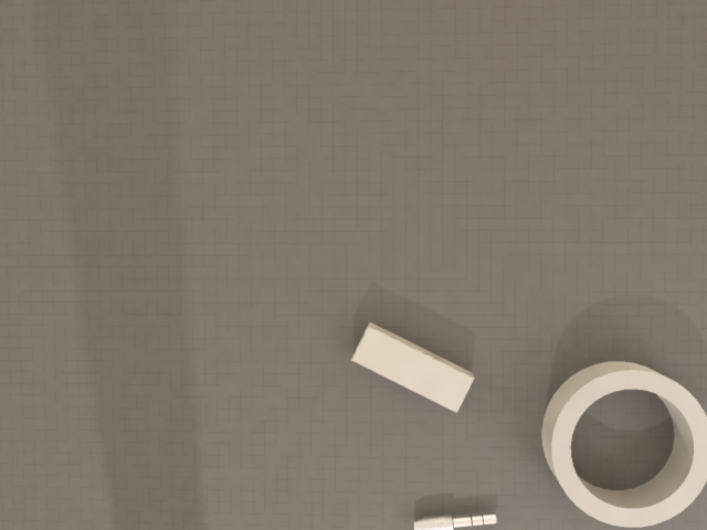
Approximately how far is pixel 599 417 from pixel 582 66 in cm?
23.4

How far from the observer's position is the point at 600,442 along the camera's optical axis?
329 millimetres

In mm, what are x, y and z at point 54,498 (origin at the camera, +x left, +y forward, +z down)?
(210, 376, 165)

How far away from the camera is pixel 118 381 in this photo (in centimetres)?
36.7

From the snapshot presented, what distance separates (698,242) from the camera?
317 millimetres

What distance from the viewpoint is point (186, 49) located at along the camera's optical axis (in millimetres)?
354

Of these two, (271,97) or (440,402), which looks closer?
(440,402)

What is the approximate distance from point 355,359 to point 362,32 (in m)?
0.217

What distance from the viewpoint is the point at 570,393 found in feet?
1.021

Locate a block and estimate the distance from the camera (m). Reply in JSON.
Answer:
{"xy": [413, 367], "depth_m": 0.327}

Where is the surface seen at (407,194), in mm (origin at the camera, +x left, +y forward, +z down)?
(-36, 339, -47)

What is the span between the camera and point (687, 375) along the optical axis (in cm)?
32.1

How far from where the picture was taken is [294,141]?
1.139 ft

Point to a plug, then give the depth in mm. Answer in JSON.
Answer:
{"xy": [453, 521], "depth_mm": 335}

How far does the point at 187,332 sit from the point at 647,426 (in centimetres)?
31.9

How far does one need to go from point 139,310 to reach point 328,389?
142mm

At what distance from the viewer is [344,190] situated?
1.129ft
